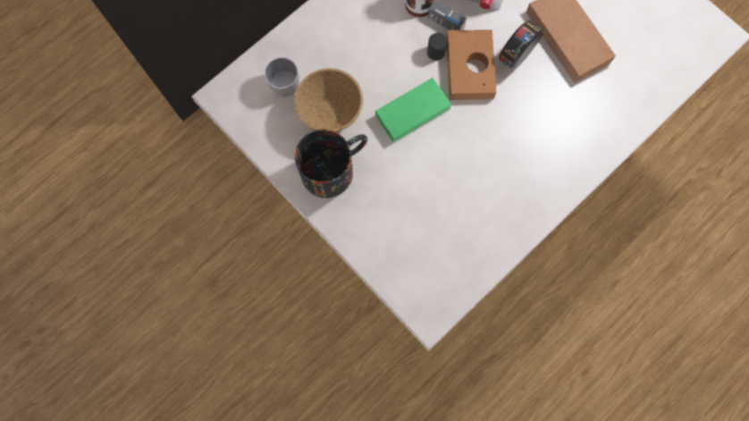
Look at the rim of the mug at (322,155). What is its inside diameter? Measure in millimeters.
87
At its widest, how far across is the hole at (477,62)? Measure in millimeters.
39
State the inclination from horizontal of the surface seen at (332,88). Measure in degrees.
54
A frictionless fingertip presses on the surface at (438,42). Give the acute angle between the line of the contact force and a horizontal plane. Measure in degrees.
90
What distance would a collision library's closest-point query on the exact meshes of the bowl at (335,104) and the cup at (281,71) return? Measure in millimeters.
13
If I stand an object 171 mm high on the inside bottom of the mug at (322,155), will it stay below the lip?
No
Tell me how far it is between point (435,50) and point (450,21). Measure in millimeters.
68
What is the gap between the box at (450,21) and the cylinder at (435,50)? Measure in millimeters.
34
